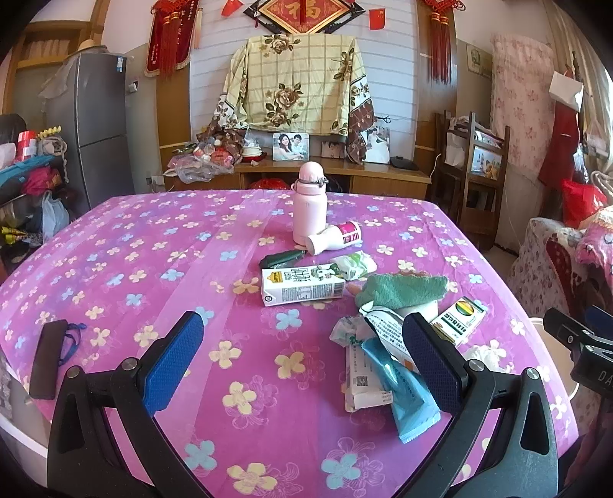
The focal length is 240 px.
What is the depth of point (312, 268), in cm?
35.8
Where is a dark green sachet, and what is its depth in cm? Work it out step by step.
Position in the image: (282, 258)
Opposite edges: (259, 264), (304, 255)
Size in pixels = sqrt((304 - 259)**2 + (264 - 255)**2) = 46 px
True size ~ 8.2 cm
Depth = focal length * true size / size in pixels = 240 * 8.2 / 46 = 42.8 cm
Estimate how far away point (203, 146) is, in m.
1.411
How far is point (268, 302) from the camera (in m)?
0.330
